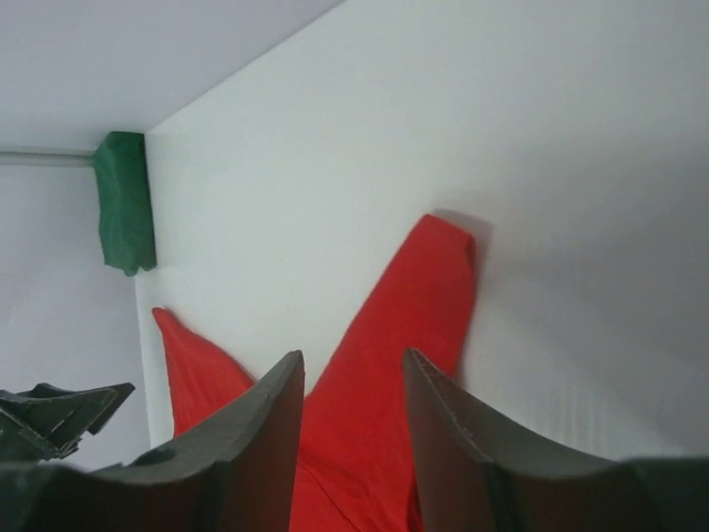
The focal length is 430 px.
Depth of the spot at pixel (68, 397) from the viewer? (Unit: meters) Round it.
0.50m

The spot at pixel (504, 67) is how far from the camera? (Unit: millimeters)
153mm

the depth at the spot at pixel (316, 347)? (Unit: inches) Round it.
11in

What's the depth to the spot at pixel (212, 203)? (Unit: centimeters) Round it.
40cm

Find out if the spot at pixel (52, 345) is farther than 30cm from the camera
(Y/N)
Y

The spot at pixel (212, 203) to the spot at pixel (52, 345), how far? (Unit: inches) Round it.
22in

